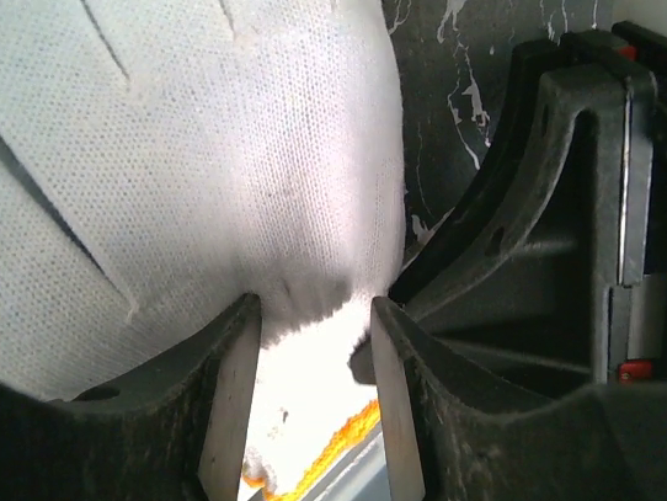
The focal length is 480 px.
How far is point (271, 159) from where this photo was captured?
126mm

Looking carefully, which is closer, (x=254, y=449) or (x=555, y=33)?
(x=254, y=449)

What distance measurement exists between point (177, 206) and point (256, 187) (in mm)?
22

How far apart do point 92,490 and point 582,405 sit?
4.8 cm

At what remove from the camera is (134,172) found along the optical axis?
0.354 ft

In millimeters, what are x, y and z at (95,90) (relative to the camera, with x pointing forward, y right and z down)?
(99, -50, -34)

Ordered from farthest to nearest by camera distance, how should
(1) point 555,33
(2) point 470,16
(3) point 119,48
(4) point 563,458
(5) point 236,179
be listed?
(1) point 555,33 → (2) point 470,16 → (5) point 236,179 → (3) point 119,48 → (4) point 563,458

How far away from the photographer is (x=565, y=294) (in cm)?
13.3

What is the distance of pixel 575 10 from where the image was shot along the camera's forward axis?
0.731 feet

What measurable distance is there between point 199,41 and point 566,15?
0.186 m

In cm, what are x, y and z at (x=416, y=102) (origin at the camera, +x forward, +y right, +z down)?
(17.7, 3.0, -5.4)

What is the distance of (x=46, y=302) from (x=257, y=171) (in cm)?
5.8

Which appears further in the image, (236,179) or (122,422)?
(236,179)

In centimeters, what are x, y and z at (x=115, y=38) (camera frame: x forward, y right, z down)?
(9.9, -4.6, -4.5)

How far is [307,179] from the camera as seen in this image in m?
0.133

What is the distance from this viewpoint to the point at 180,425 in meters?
0.067

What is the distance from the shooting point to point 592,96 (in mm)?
99

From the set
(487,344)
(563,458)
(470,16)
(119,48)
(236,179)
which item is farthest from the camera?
(470,16)

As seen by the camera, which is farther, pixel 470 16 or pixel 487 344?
pixel 470 16

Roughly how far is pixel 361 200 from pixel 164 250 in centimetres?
5.9

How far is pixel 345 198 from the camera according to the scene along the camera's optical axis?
0.461ft

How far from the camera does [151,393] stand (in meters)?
0.074
